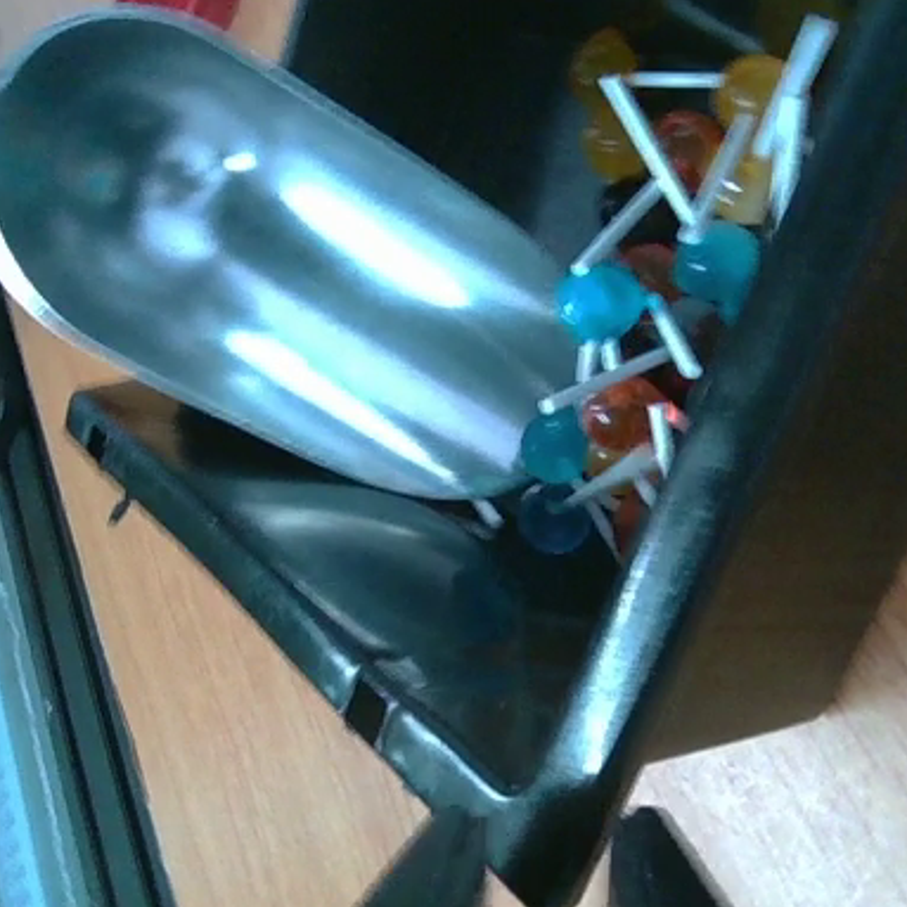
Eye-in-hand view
Q: Can you tell me if the round blue candy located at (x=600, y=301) is too wide for a gripper that opens to 3 cm?
A: no
Q: Assuming the black bin located at (x=515, y=676) stays put, should the round blue candy be carried down or up in the picture to reach it?
A: down
Q: what sideways direction should the round blue candy move in to be centred in the image horizontally?
A: left
Q: If the black bin located at (x=515, y=676) had to go to where the metal scoop located at (x=178, y=207) is, what would the move be in the camera's left/right, up/down and forward/back directions? Report lengths in cm. No need to be exact.
A: 6 cm to the left; 8 cm up; 2 cm forward
